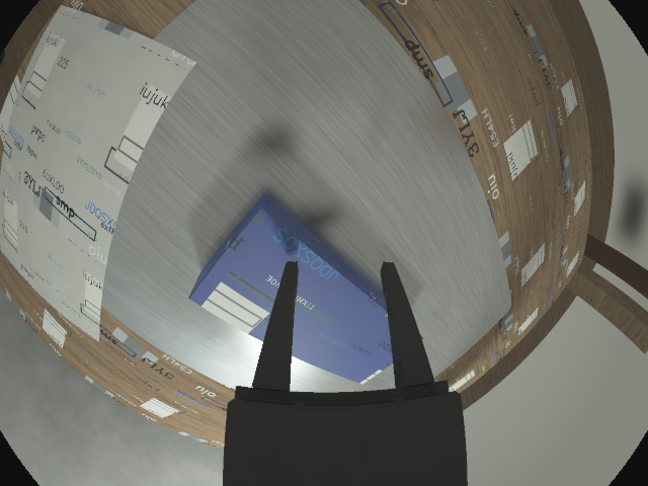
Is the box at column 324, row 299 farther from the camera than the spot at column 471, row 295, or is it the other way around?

As for the box at column 324, row 299 and the spot at column 471, row 295, the farther away is the spot at column 471, row 295.

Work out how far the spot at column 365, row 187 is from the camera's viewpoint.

In camera coordinates, the spot at column 365, row 187 has a depth of 15.6 centimetres.

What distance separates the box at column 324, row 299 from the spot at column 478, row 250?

The direct distance between the box at column 324, row 299 and the spot at column 478, row 250 works out to 17.5 centimetres.

